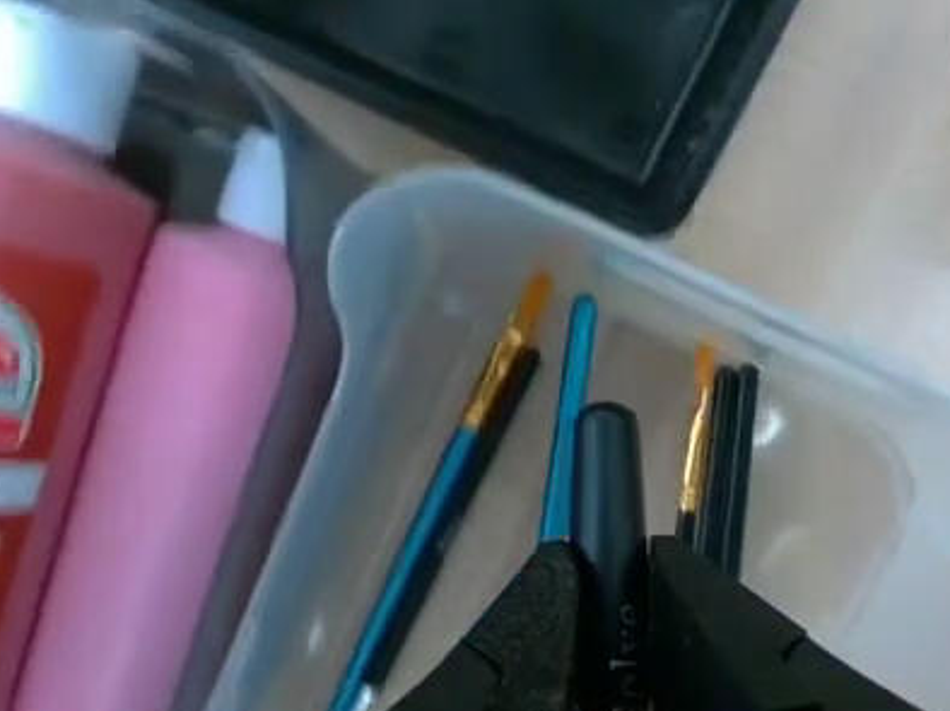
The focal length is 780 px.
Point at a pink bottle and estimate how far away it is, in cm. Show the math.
Pixel: (213, 316)
Edge pixels: (98, 426), (246, 470)
Apparent size = sqrt((246 - 98)**2 + (470 - 426)**2) = 154 px
True size ~ 3.4 cm
Depth = focal length * true size / apparent size = 780 * 3.4 / 154 = 17.2 cm
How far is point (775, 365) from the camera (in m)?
0.195
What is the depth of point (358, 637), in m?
0.222
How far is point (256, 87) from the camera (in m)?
0.153
